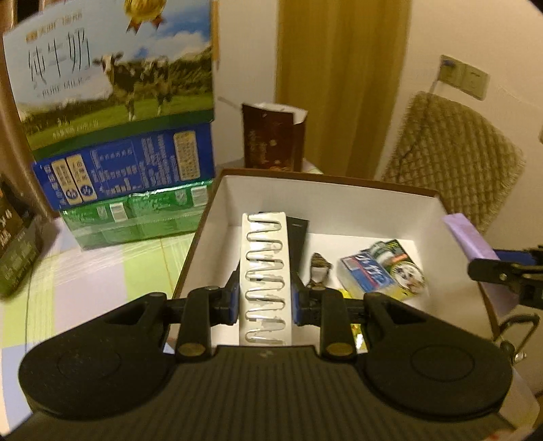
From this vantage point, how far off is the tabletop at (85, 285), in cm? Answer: 31.6 cm
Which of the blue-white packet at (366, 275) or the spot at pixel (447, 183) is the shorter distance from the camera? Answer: the blue-white packet at (366, 275)
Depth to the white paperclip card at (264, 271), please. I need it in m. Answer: 0.132 m
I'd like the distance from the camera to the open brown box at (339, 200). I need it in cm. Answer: 36.1 cm
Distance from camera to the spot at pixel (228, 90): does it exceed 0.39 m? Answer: yes
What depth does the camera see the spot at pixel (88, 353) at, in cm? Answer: 4.8 cm
